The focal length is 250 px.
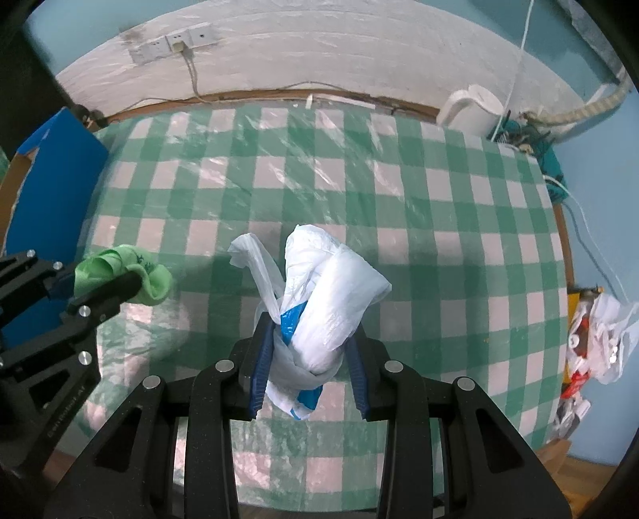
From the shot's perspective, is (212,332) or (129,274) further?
(212,332)

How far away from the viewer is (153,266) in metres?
0.139

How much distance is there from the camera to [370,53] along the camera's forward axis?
1.670 feet

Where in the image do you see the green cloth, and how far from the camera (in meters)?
[126, 257], 0.118 meters

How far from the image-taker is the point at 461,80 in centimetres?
50.2

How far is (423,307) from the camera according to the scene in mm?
202

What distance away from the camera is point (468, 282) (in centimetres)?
20.4

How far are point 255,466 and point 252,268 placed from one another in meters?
0.175

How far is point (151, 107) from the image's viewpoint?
72.0 cm

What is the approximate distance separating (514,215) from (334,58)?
2.156 ft

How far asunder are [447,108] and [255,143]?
0.564 meters

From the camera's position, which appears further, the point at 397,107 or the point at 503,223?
the point at 397,107

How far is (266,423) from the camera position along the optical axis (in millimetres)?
168

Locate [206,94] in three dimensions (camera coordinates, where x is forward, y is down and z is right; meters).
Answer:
(0.700, -0.600, -0.375)

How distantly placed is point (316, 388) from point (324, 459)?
119mm

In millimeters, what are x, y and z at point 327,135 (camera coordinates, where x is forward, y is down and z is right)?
(228, -124, 18)

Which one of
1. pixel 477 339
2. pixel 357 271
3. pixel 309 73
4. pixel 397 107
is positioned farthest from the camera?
pixel 397 107

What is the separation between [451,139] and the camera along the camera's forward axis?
22.3cm
